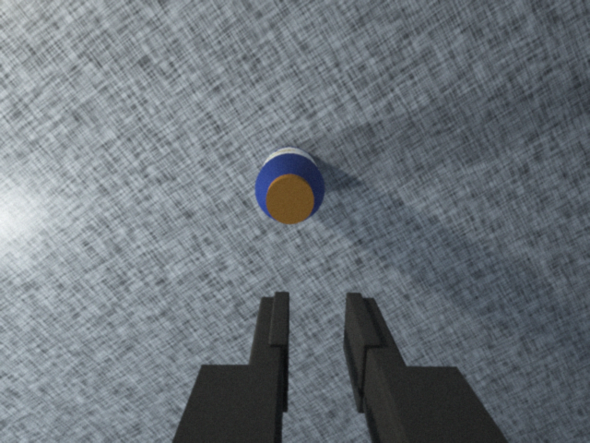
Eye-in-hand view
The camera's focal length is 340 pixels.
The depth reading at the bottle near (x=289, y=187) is 21.1 centimetres.
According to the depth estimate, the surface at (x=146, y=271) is 35.0 centimetres from the camera.
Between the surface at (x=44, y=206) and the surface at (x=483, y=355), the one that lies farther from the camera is the surface at (x=483, y=355).
